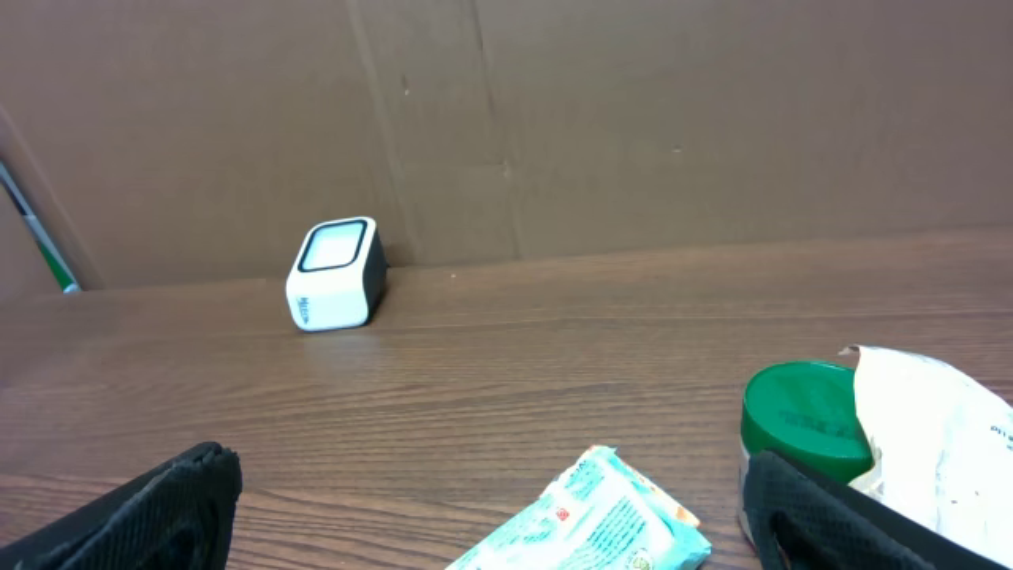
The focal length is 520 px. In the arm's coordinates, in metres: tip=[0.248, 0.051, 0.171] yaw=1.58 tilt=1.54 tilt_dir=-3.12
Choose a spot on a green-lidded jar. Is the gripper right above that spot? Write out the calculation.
Green-lidded jar: pixel (800, 420)
Where the gripper would land: below the image
Error right in the image ≈ 0.114 m
Error up in the image ≈ 0.106 m
Image right, in the arm's axes = (cos(yaw), sin(yaw)) = (cos(1.58), sin(1.58)) = (-0.009, 1.000)
Image up, in the arm's axes = (-sin(yaw), cos(yaw)) = (-1.000, -0.009)
Move = error right × image right + error up × image up = 0.114 × (-0.009, 1.000) + 0.106 × (-1.000, -0.009) = (-0.107, 0.113) m
Goal = tip + move = (0.248, 0.051) + (-0.107, 0.113) = (0.141, 0.164) m
Length of the move = √((-0.107)² + 0.113²) = 0.156 m
Lined up (within 0.02 m)? 0.156 ≥ 0.02, so no
